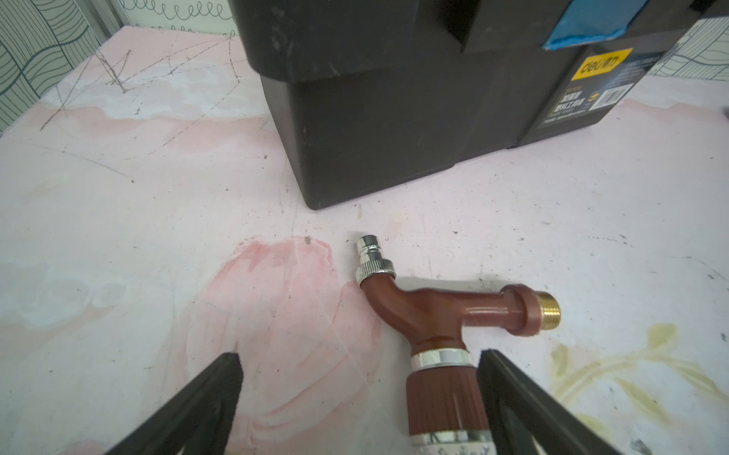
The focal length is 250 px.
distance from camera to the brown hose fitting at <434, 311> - 13 cm
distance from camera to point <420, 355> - 12 cm
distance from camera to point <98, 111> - 23 cm
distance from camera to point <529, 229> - 20 cm
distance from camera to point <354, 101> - 12 cm
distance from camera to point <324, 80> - 11 cm
